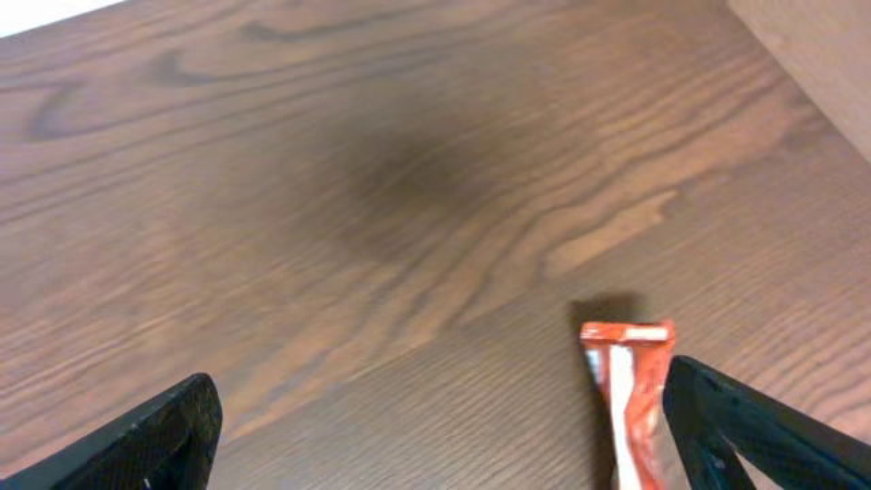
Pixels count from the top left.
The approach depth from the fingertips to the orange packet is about 13.9 centimeters.
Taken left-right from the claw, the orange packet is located 11.5 centimeters to the right.
